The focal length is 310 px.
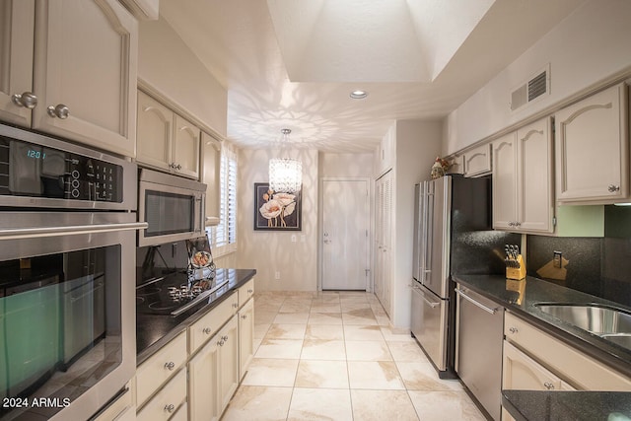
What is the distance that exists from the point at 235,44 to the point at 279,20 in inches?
13.6

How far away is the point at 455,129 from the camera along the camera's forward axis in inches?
126

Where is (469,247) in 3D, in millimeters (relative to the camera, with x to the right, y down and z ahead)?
(1325, 322, 2678)

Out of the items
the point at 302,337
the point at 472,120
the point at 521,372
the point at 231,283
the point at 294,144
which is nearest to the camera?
the point at 521,372

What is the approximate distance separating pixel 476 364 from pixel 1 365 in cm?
258

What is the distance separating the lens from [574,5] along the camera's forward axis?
1.62 metres

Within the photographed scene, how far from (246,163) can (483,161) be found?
12.5 feet

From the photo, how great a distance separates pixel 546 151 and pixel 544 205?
0.34 m

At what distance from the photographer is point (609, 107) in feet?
4.97

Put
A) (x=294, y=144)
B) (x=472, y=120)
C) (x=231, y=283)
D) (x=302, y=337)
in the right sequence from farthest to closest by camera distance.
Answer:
(x=294, y=144), (x=302, y=337), (x=472, y=120), (x=231, y=283)

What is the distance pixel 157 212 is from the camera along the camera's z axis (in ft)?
5.54

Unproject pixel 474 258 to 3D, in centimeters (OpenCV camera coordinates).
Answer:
(137, 42, 268)

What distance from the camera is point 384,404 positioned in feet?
7.57

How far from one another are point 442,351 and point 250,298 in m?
1.71

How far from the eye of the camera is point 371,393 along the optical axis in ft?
8.02

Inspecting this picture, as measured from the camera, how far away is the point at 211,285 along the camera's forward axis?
2.14 meters

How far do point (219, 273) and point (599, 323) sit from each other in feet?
8.50

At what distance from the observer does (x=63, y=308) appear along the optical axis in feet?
2.43

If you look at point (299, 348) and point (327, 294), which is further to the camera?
point (327, 294)

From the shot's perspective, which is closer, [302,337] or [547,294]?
[547,294]

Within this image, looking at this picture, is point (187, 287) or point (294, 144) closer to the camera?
point (187, 287)

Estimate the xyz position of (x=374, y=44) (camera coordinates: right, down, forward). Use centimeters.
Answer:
(46, -130, 246)

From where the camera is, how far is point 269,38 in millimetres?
2006
